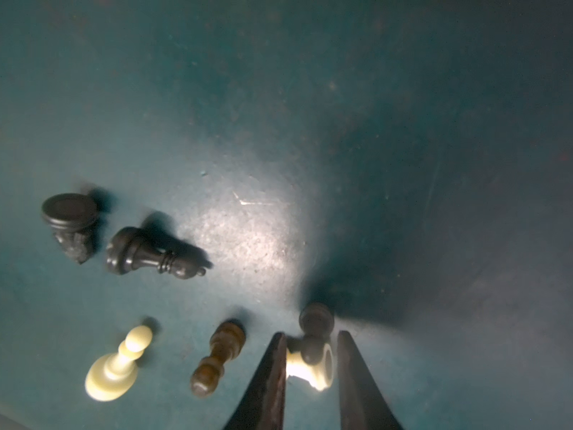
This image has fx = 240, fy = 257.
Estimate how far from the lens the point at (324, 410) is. About 13 centimeters.
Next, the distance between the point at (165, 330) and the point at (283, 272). Somewhere around 8 centimeters.
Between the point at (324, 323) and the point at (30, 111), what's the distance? About 16 centimeters apart.
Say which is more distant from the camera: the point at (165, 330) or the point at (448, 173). The point at (165, 330) lies farther out.
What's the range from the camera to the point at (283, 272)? That's 11 centimeters.
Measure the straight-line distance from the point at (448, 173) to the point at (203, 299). They're about 12 centimeters apart.
